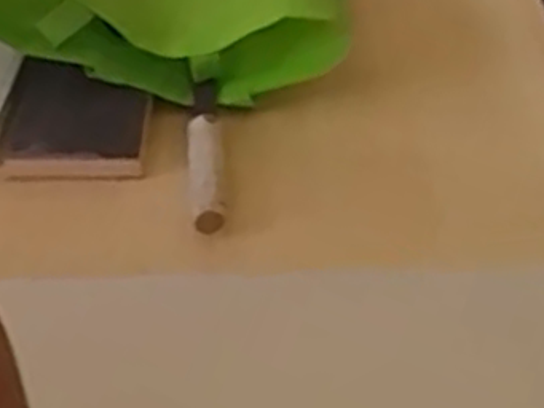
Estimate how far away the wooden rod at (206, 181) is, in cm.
69.5
